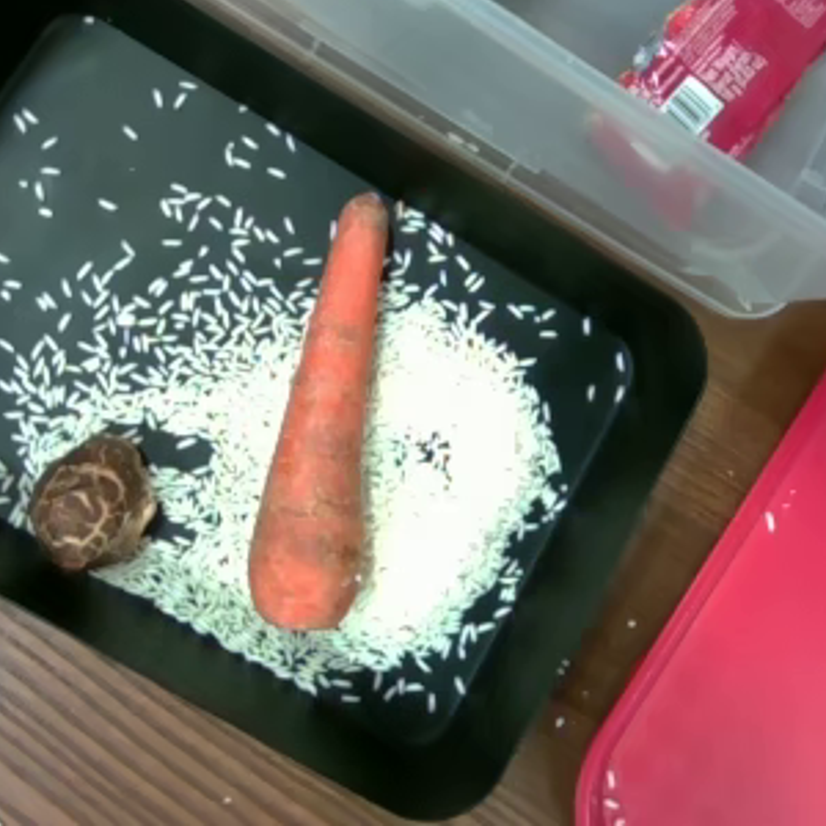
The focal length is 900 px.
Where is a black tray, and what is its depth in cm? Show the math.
Location: (26, 45)
Edge pixels: (66, 625), (368, 116)
Size in pixels = √((368 - 66)² + (625 - 116)²) = 592 px
True size ≈ 18.9 cm
Depth = focal length × true size / size in pixels = 900 × 18.9 / 592 = 28.7 cm
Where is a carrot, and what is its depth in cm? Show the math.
Location: (306, 552)
Edge pixels: (292, 629), (378, 199)
Size in pixels = √((378 - 292)² + (629 - 199)²) = 439 px
True size ≈ 14.6 cm
Depth = focal length × true size / size in pixels = 900 × 14.6 / 439 = 29.9 cm
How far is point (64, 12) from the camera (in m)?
0.314
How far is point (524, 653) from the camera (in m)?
0.301
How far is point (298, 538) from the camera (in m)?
0.276
